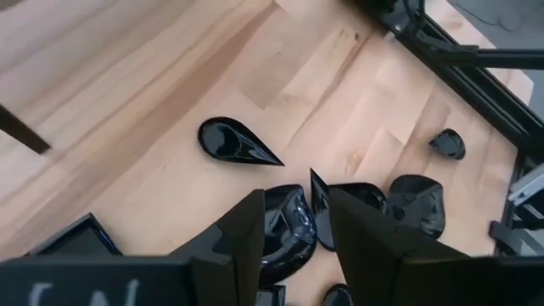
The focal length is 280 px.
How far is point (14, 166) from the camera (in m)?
0.239
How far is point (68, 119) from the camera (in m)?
0.262
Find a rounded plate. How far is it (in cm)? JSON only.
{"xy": [285, 229], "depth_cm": 27.7}
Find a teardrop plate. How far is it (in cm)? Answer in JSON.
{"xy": [236, 142], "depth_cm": 29.7}
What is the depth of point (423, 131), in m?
0.414
